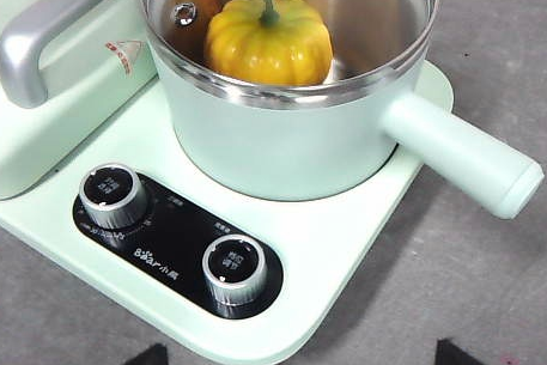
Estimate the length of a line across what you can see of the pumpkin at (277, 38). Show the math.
Real size ≈ 7.7 cm
Edges: (206, 38), (330, 38)
Size in pixels = 330 − 206 = 124 px
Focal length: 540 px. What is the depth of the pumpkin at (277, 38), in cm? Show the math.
Depth = focal length × real size / size in pixels = 540 × 7.7 / 124 = 33.5 cm
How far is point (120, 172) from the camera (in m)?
0.306
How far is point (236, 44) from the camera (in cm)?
32.3
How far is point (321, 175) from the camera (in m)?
0.307
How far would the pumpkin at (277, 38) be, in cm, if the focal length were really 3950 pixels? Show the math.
Depth = focal length × real size / size in pixels = 3950 × 7.7 / 124 = 245.3 cm
